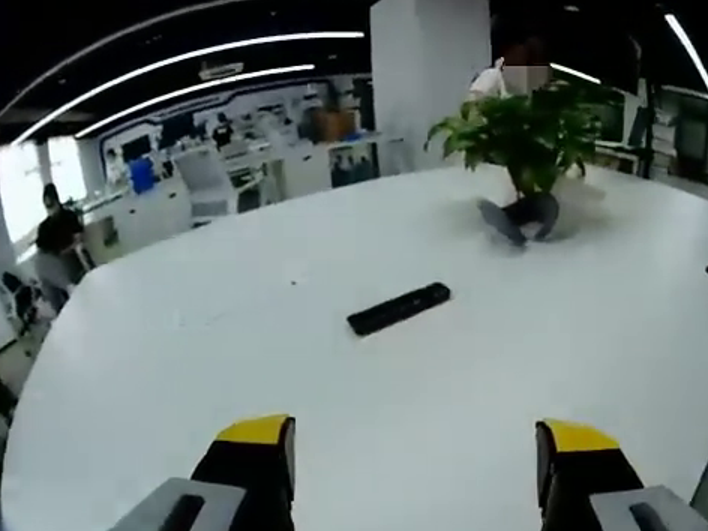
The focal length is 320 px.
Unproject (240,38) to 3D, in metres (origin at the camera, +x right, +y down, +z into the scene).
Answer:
(-1.728, -3.008, 3.312)

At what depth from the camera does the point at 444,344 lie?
351 mm

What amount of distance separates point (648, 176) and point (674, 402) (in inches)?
61.47

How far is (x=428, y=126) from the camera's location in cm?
270.6

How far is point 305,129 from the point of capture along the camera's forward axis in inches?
122.53

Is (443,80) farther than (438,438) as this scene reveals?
Yes

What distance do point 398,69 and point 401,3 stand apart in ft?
2.41

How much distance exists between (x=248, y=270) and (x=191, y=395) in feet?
1.02

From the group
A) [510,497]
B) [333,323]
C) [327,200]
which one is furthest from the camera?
[327,200]

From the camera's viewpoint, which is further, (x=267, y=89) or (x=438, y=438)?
(x=267, y=89)

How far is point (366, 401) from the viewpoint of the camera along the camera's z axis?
298mm

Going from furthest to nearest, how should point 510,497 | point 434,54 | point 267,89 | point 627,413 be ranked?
point 267,89
point 434,54
point 627,413
point 510,497

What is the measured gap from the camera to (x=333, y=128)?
2.81 metres

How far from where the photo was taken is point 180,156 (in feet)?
5.85

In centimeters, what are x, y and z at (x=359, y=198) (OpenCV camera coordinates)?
(1.3, -20.1, 94.8)

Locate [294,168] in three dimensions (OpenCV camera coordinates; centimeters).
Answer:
(-51.3, -78.9, 252.3)

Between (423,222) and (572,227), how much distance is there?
34.3cm

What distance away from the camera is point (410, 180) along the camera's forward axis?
107.4 centimetres

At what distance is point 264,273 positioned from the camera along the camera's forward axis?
58.7 centimetres

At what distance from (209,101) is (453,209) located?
493.6 cm

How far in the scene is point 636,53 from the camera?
0.89m

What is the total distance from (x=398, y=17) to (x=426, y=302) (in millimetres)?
3224

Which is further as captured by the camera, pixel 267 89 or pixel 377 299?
pixel 267 89
